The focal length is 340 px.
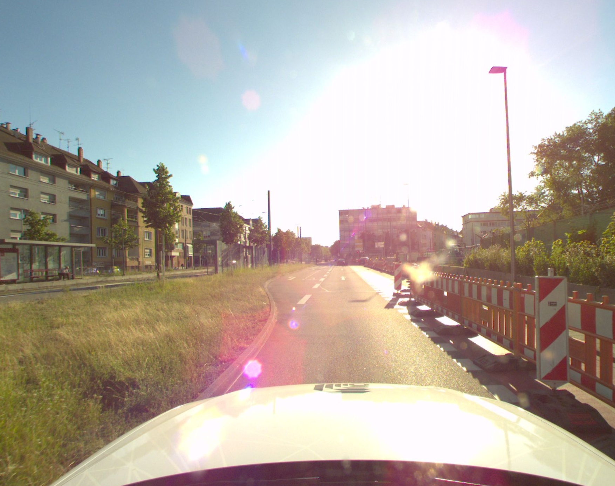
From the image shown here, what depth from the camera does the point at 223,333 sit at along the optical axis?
6607mm

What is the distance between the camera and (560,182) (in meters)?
46.5

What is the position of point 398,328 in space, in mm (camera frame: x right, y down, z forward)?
(1981, 1813, 7041)

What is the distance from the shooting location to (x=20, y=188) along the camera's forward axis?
47198mm

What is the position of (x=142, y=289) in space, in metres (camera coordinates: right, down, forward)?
(-7.00, 2.01, 15.27)

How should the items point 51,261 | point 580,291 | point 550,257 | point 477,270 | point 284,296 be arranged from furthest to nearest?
1. point 51,261
2. point 477,270
3. point 284,296
4. point 550,257
5. point 580,291

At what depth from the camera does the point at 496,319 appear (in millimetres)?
4969

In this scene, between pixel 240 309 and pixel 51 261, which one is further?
pixel 51 261

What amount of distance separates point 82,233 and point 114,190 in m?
11.0

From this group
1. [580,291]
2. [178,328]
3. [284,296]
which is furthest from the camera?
[284,296]

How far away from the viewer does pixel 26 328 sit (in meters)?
7.40

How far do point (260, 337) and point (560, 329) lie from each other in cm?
460

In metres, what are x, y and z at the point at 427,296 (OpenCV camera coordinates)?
(3.38, 1.47, 9.17)

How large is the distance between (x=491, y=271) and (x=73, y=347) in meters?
16.5

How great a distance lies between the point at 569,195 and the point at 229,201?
171 feet

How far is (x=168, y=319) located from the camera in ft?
26.3

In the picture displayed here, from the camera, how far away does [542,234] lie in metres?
15.6

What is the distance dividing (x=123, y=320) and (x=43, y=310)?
358 centimetres

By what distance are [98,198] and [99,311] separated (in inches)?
2354

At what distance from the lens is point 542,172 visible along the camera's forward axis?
47.1 metres

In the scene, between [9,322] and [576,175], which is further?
[576,175]

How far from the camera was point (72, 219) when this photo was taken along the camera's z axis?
56770mm

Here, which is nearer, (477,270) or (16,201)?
(477,270)
